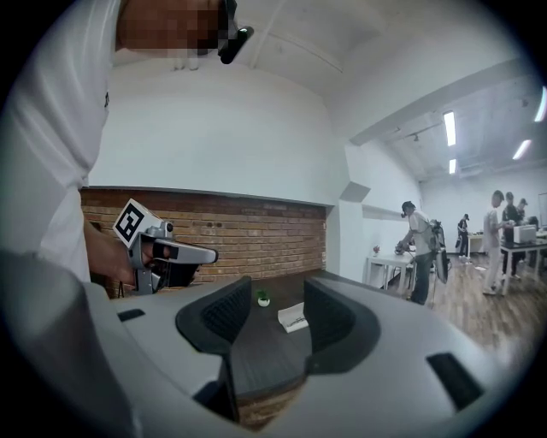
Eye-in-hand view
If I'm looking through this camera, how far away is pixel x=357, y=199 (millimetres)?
1262
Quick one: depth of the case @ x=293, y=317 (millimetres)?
492
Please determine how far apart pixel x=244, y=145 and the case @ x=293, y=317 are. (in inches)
44.7
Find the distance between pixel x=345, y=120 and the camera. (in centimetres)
115.2
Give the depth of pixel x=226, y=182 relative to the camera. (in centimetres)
84.6
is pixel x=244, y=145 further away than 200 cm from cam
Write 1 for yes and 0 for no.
0
